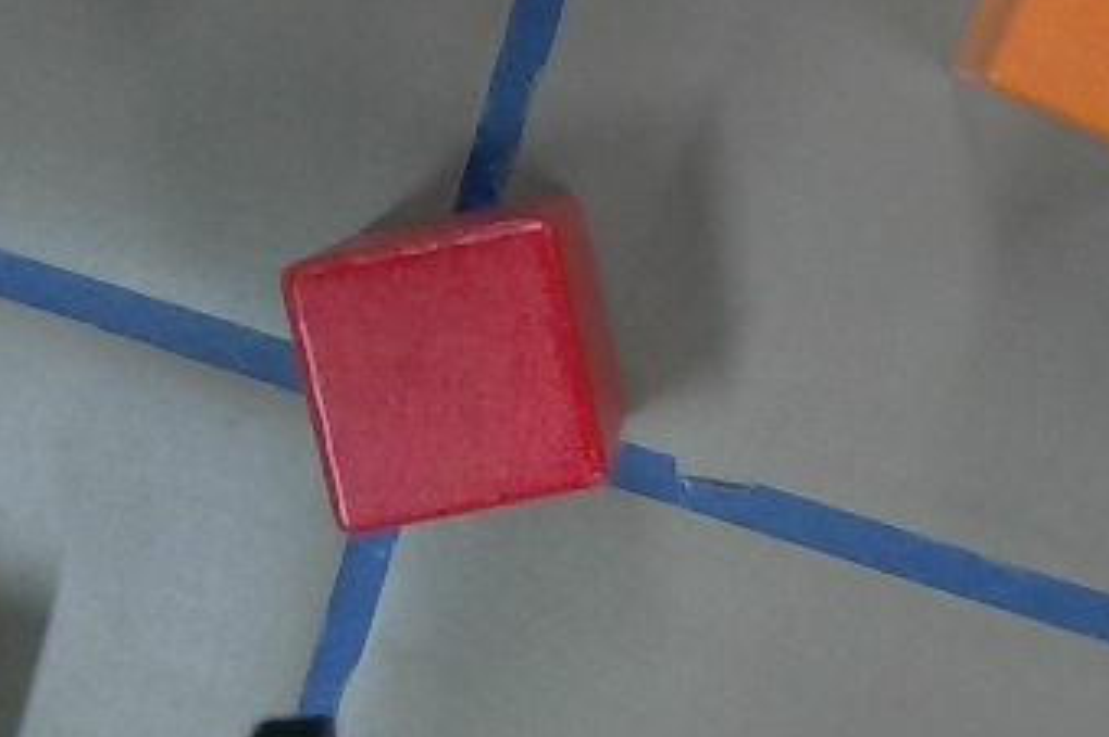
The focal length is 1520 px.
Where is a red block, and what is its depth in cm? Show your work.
Position in the image: (451, 340)
Edge pixels: (427, 225), (486, 506)
Size in the image = sqrt((486 - 427)**2 + (506 - 225)**2) = 287 px
Real size ~ 5.0 cm
Depth = focal length * real size / size in the image = 1520 * 5.0 / 287 = 26.5 cm
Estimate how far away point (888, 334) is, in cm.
30.8
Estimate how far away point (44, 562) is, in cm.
32.1
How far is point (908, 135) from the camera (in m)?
0.304
